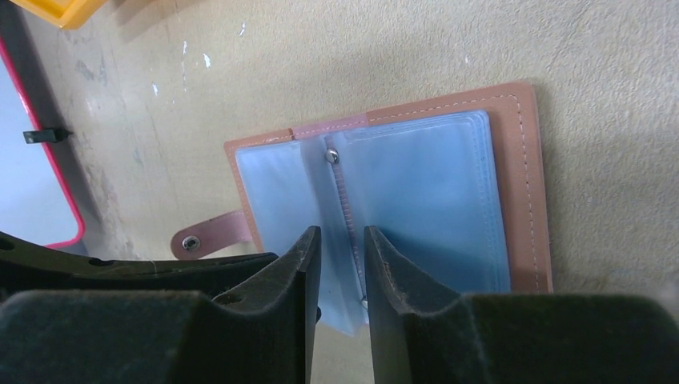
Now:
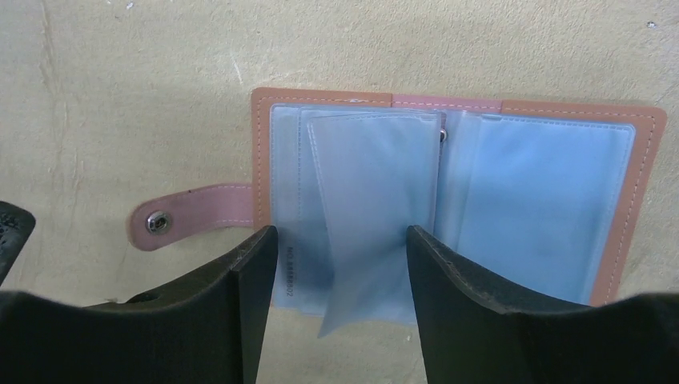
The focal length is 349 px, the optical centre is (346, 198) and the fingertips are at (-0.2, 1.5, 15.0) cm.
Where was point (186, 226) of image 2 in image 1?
[212, 243]
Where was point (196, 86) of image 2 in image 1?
[210, 144]
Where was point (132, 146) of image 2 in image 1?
[198, 189]
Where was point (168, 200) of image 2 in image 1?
[196, 227]
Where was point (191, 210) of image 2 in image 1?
[214, 233]
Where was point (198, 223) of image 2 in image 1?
[222, 241]
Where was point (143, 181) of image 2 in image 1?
[207, 211]
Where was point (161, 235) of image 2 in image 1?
[195, 251]
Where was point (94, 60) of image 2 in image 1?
[171, 138]
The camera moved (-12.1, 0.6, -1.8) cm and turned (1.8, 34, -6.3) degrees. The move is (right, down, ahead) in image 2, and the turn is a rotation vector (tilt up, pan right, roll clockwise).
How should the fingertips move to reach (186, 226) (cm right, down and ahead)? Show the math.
In image 1: (212, 243)
Lens distortion: small
With the camera's turn undone = (212, 243) rotated by (-1.8, -34, 6.3) degrees = (-164, 246)
Parallax in x = -164 − 186 = -350 px
Pixels from centre = -164 − 346 = -510 px
Depth = (focal length × move right − pixels from centre × move ahead) / parallax = (349 × (-12.1) − (-510) × (-1.8)) / (-350) = (-4222.9 − 918) / (-350) = -5140.9 / (-350) = 14.7 cm
Right of the camera = (x − centre x) × depth / focal length = (186 − 346) × 14.7 / 349 = -6.7 cm
Down from the camera = (y − centre y) × depth / focal length = (226 − 198) × 14.7 / 349 = 1.2 cm
Offset = (right, down, depth) − fingertips = (-6.7, 1.2, 14.7) − (-0.2, 1.5, 15.0) = (-6.5, -0.3, -0.3) cm
Would closing now pinch that exact spot? no
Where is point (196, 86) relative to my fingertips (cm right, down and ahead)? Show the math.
In image 1: (210, 144)
Lens distortion: small
With the camera's turn undone = (210, 144) rotated by (-1.8, -34, 6.3) degrees = (-140, 86)
Parallax in x = -140 − 196 = -336 px
Pixels from centre = -140 − 346 = -486 px
Depth = (focal length × move right − pixels from centre × move ahead) / parallax = (349 × (-12.1) − (-486) × (-1.8)) / (-336) = (-4222.9 − 874.8) / (-336) = -5097.7 / (-336) = 15.2 cm
Right of the camera = (x − centre x) × depth / focal length = (196 − 346) × 15.2 / 349 = -6.5 cm
Down from the camera = (y − centre y) × depth / focal length = (86 − 198) × 15.2 / 349 = -4.9 cm
Offset = (right, down, depth) − fingertips = (-6.5, -4.9, 15.2) − (-0.2, 1.5, 15.0) = (-6.3, -6.4, 0.2) cm
Would closing now pinch that exact spot? no
